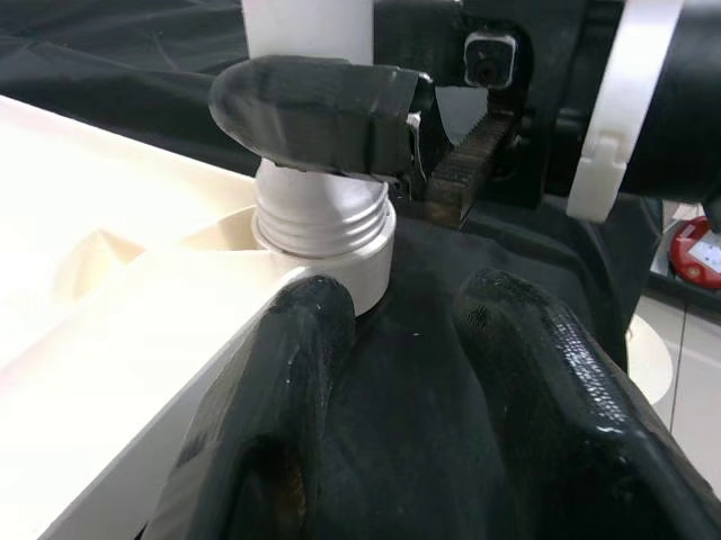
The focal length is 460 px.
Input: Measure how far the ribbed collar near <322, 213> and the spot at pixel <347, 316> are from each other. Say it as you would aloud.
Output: Two inches.
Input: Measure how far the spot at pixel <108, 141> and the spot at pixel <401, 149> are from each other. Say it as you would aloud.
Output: Seven inches.
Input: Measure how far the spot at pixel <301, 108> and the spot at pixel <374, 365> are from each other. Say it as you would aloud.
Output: Four inches.
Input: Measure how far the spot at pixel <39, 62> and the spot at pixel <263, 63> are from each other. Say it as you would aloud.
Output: Twelve inches.
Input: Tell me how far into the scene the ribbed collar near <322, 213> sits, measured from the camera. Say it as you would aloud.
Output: Six inches.
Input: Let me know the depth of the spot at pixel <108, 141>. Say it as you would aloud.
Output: Eight inches.
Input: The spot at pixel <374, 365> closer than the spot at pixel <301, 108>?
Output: Nope.
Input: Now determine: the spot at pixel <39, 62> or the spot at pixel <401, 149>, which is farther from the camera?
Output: The spot at pixel <39, 62>.
